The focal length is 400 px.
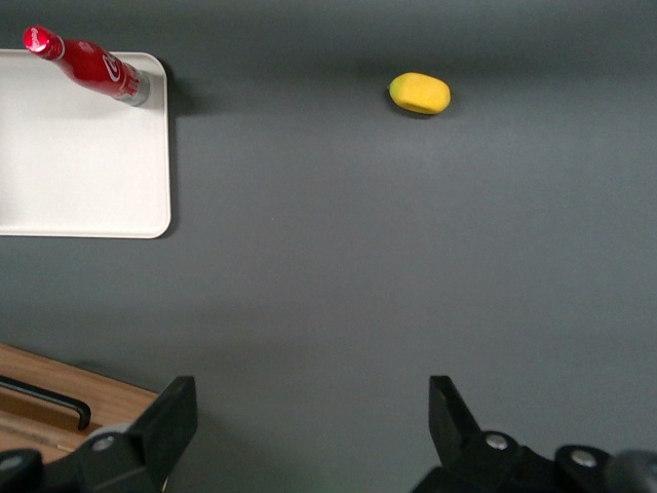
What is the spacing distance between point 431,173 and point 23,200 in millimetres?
622

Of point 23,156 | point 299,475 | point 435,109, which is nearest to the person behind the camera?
point 435,109

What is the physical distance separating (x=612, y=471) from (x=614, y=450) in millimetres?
772

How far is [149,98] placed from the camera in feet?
1.892

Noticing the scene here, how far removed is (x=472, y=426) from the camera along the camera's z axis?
10.4 cm

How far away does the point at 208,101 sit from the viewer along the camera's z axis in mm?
579

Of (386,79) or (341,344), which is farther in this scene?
(341,344)

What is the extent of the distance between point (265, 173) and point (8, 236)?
1.344 ft

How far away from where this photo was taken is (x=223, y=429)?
650 millimetres

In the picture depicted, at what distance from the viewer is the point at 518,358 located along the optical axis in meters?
0.637

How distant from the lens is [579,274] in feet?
2.032

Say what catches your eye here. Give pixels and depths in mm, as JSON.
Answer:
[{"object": "tray", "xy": [72, 175], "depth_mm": 591}]

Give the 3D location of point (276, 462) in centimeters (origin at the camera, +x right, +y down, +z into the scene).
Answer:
(-9.5, 36.2, 65.9)

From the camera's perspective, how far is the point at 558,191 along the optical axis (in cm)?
60.1

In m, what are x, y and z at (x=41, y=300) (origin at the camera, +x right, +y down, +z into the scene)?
(-0.460, 0.084, 0.618)

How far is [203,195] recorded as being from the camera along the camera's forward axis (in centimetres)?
59.8

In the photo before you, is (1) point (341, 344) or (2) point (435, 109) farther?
(1) point (341, 344)

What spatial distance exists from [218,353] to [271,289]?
138 mm
